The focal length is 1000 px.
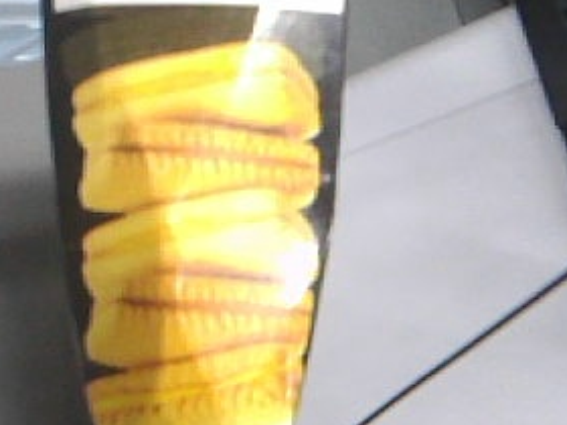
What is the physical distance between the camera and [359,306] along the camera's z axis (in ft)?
2.578

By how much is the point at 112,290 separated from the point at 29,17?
0.203 meters

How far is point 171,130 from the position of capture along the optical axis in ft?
0.277

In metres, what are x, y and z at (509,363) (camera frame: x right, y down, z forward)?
(0.160, 0.108, 0.725)

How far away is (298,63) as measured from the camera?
8.8 cm

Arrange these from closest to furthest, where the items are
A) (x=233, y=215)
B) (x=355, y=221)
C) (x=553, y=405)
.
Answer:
(x=233, y=215)
(x=553, y=405)
(x=355, y=221)

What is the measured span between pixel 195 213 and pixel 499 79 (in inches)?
25.89

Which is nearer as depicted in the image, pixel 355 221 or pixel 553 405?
pixel 553 405

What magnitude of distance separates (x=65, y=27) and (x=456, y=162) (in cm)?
67.1

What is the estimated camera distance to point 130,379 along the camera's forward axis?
89 millimetres

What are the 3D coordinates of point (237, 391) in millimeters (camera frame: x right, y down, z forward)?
(-4, 16, 90)

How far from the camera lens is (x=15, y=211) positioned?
1.150m

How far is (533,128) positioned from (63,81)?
0.653m

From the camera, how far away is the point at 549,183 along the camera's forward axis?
2.311ft

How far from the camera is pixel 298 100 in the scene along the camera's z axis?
8.8cm

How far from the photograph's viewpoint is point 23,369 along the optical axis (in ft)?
3.551

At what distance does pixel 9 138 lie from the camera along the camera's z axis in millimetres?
1182

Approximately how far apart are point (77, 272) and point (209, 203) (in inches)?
0.55

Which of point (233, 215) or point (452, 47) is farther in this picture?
point (452, 47)

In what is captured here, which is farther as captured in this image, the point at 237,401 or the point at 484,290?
the point at 484,290

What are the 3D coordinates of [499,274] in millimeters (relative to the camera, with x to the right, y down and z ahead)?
(153, 45, 726)

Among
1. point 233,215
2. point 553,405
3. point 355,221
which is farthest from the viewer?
point 355,221
